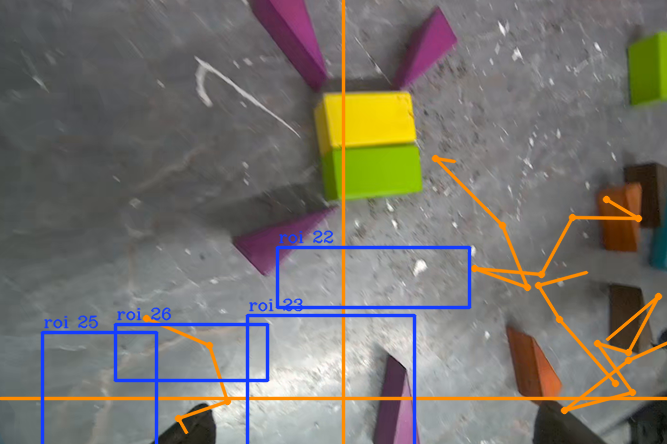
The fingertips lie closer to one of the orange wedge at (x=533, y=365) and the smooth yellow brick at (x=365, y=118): the smooth yellow brick.
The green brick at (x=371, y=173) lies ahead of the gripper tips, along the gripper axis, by 5.4 in.
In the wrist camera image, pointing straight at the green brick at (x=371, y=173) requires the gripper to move up.
